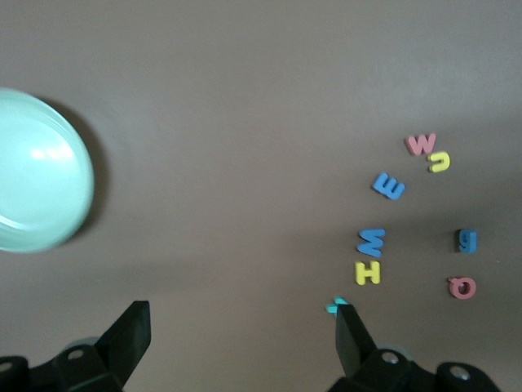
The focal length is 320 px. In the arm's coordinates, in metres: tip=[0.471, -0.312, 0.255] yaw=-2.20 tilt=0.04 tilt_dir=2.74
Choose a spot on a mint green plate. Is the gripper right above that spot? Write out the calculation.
Mint green plate: at (46, 167)
Going straight down, the gripper lands at: (254, 221)
Gap right in the image ~ -0.269 m
Gap up in the image ~ 0.079 m
Image right, in the arm's axes = (cos(yaw), sin(yaw)) = (cos(-2.20), sin(-2.20)) = (-0.589, -0.808)
Image up, in the arm's axes = (-sin(yaw), cos(yaw)) = (0.808, -0.589)
Move = gap right * image right + gap up * image up = -0.269 * (-0.589, -0.808) + 0.079 * (0.808, -0.589) = (0.222, 0.171) m
New position = tip + move = (0.471, -0.312) + (0.222, 0.171) = (0.693, -0.141) m
Length of the move = sqrt(0.222**2 + 0.171**2) = 0.280 m
Lined up (within 0.02 m)? 0.280 >= 0.02, so no
